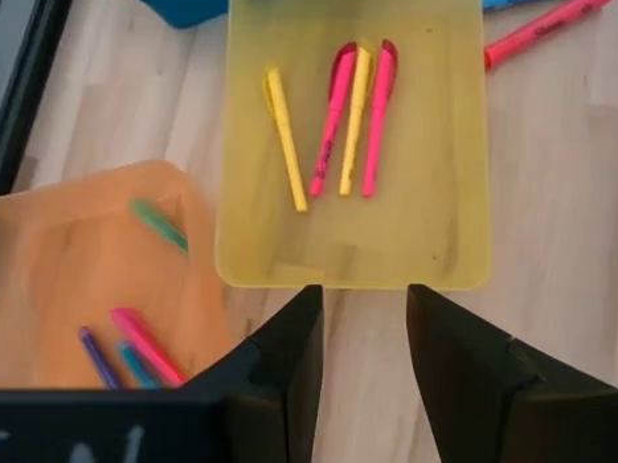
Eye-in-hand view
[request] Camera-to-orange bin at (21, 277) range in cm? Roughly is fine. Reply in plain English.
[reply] Measured from the camera, the orange bin at (21, 277) is 38 cm away.
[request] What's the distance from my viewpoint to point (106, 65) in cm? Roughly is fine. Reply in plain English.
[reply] Seen from the camera, point (106, 65) lies at a depth of 41 cm.
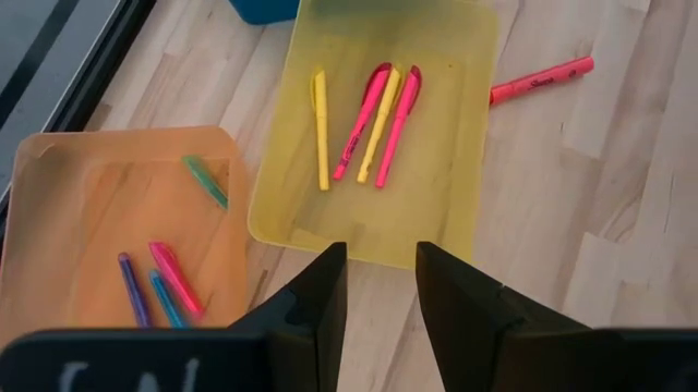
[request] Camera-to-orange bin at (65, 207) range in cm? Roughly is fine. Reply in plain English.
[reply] Measured from the camera, the orange bin at (65, 207) is 35 cm away.
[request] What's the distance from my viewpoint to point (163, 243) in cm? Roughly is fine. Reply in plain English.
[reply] Seen from the camera, point (163, 243) lies at a depth of 35 cm.
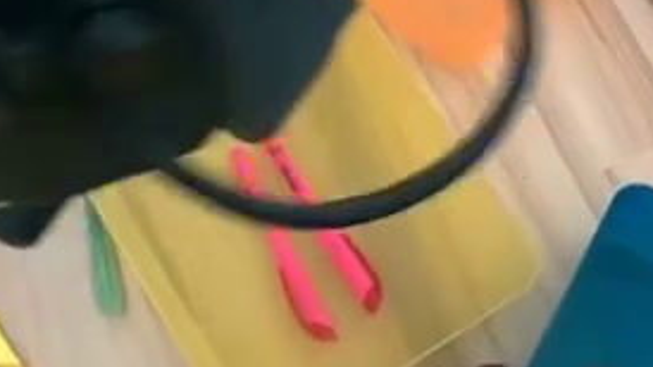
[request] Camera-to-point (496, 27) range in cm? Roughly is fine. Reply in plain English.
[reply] Measured from the camera, point (496, 27) is 54 cm away.
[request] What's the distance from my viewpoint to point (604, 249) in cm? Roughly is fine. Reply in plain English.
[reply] Seen from the camera, point (604, 249) lies at a depth of 47 cm.
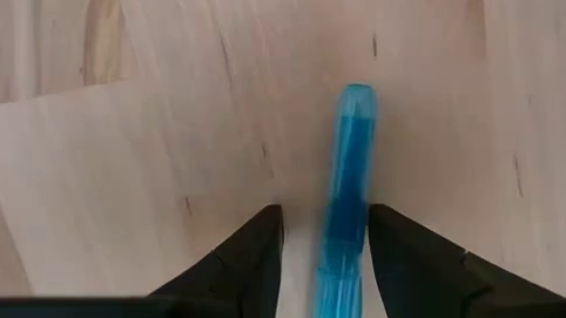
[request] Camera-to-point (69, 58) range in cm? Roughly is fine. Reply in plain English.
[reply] Measured from the camera, point (69, 58) is 9 cm away.
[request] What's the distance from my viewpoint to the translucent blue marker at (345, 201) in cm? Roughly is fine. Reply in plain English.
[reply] Seen from the camera, the translucent blue marker at (345, 201) lies at a depth of 10 cm.
